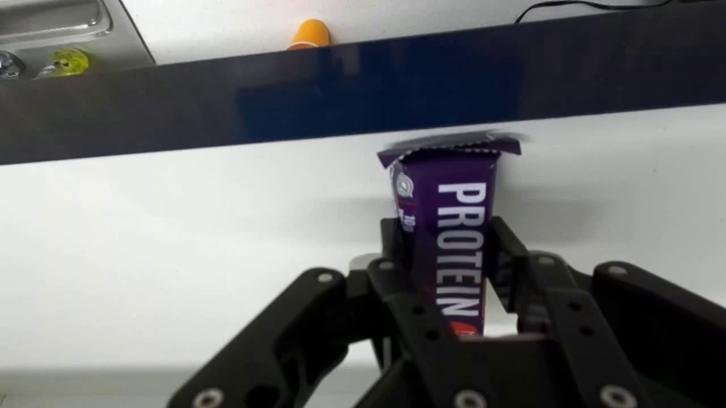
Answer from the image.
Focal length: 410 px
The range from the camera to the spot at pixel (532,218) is 188 mm.
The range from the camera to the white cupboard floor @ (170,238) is 210 mm.
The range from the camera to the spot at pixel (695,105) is 143 mm.
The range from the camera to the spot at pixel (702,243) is 199 mm.
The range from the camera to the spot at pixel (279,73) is 197 mm.
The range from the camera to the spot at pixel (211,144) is 164 mm.
